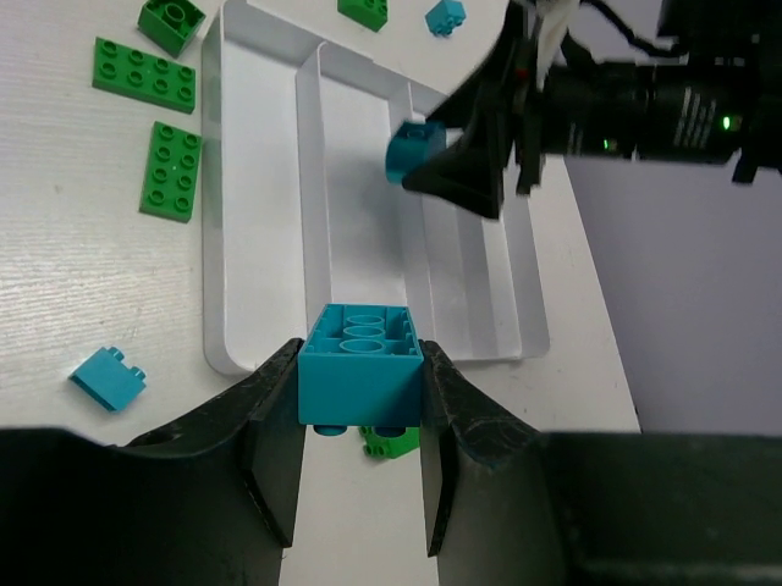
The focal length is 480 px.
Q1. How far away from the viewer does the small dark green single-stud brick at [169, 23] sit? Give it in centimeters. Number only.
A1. 33.3

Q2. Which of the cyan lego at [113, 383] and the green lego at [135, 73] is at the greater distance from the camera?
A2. green lego

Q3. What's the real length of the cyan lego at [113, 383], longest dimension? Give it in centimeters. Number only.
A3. 3.1

